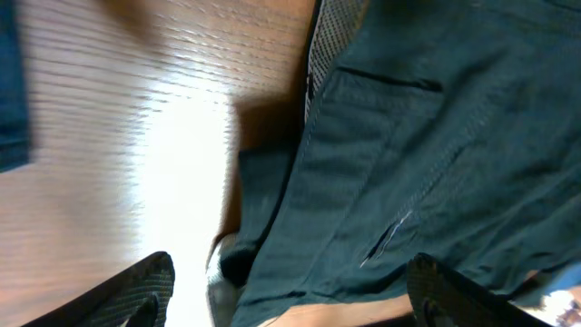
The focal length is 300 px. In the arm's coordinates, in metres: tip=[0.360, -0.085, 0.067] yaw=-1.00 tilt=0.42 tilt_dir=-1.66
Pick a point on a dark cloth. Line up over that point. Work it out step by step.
Dark cloth: at (13, 94)
Going straight down, the gripper lands at: (251, 163)
Offset right in the picture ≈ -0.078 m
Offset up in the picture ≈ 0.039 m
Picture right, in the arm's axes = (cos(yaw), sin(yaw)) = (cos(-1.00), sin(-1.00)) = (0.540, -0.841)
Picture up, in the arm's axes = (-sin(yaw), cos(yaw)) = (0.841, 0.540)
Move = offset right · picture right + offset up · picture up = -0.078 · (0.540, -0.841) + 0.039 · (0.841, 0.540) = (-0.009, 0.087) m
Goal = tip + move = (0.360, -0.085) + (-0.009, 0.087) = (0.351, 0.002) m
Distance to move = √((-0.009)² + 0.087²) = 0.087 m
Lined up already (within 0.02 m)? 0.087 ≥ 0.02, so no
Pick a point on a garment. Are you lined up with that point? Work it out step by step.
Garment: at (488, 213)
Going straight down, the gripper lands at: (251, 163)
Offset right in the picture ≈ 0.171 m
Offset up in the picture ≈ -0.082 m
Picture right, in the arm's axes = (cos(yaw), sin(yaw)) = (cos(-1.00), sin(-1.00)) = (0.540, -0.841)
Picture up, in the arm's axes = (-sin(yaw), cos(yaw)) = (0.841, 0.540)
Move = offset right · picture right + offset up · picture up = 0.171 · (0.540, -0.841) + (-0.082) · (0.841, 0.540) = (0.023, -0.188) m
Goal = tip + move = (0.360, -0.085) + (0.023, -0.188) = (0.383, -0.273) m
Distance to move = √(0.023² + (-0.188)²) = 0.189 m
Lined up (within 0.02 m)? 0.189 ≥ 0.02, so no
